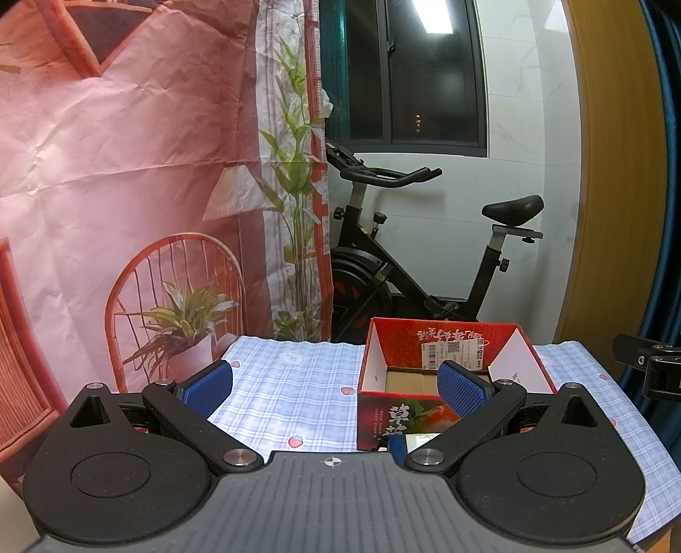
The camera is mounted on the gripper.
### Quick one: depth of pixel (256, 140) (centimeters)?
Around 76.7 cm.

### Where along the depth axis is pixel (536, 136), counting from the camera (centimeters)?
Around 107.6 cm.

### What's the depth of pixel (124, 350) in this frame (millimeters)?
Pixel (124, 350) sits about 499 mm away.

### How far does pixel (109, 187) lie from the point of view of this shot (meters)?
Pixel (109, 187) sits about 0.426 m away.

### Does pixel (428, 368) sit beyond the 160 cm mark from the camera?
no

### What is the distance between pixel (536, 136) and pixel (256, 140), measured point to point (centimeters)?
Roughly 117.0 cm.

